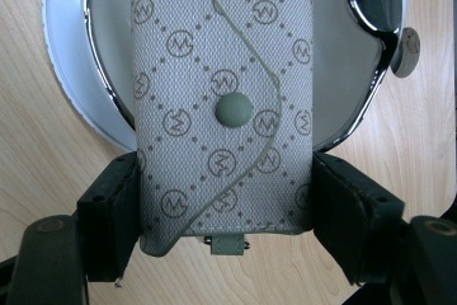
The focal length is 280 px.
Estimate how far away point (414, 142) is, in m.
0.323
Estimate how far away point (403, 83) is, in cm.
29.2
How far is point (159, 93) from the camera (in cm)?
8.2
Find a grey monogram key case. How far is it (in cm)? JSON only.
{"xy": [222, 108], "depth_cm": 8.1}
